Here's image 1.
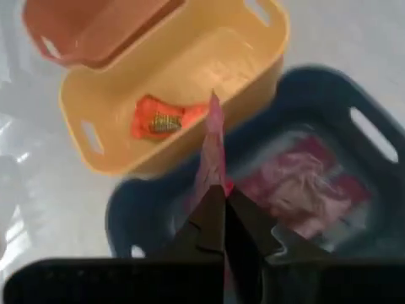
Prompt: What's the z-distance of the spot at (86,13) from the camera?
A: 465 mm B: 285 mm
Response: B

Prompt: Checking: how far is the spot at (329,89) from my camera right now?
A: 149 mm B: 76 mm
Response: A

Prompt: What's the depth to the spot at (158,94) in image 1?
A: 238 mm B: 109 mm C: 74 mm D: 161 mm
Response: A

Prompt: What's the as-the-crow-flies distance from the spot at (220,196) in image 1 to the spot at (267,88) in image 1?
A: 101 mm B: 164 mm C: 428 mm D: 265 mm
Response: A

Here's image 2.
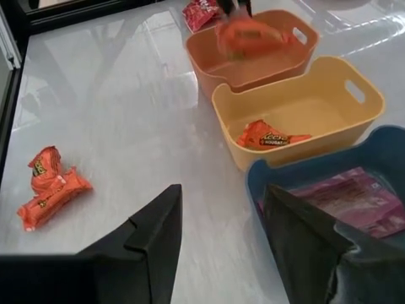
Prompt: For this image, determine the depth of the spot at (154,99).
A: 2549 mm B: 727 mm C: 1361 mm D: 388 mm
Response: D

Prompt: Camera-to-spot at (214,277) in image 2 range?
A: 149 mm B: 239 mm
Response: B

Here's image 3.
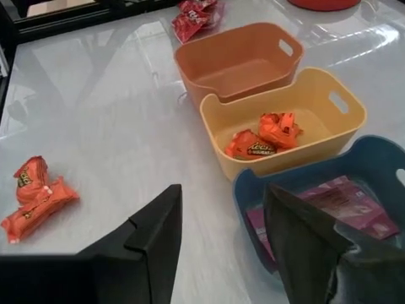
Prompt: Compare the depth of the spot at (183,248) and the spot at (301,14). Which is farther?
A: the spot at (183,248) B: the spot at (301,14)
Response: B

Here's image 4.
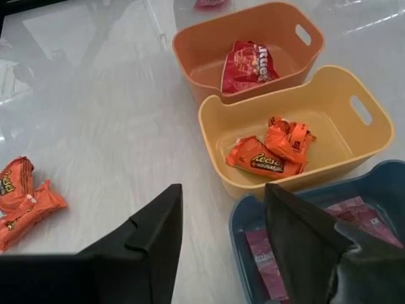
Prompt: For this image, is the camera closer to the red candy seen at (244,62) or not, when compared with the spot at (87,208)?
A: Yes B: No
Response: B

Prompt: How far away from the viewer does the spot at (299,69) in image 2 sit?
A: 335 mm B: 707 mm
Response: A

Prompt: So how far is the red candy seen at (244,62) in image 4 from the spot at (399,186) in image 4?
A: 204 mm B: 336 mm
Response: A

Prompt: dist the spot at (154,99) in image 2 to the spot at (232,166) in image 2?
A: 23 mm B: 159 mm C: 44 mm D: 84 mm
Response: B

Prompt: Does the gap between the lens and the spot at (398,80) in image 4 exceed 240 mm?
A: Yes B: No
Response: A

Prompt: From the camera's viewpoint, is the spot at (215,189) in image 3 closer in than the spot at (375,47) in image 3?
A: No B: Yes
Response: B

